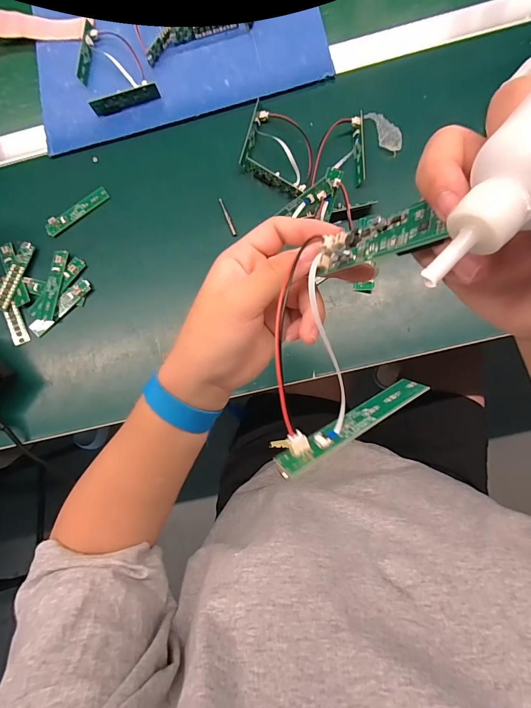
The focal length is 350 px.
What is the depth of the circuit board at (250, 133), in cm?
41.0
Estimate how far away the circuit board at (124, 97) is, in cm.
42.6
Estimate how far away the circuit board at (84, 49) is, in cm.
44.4
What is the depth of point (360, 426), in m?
0.165
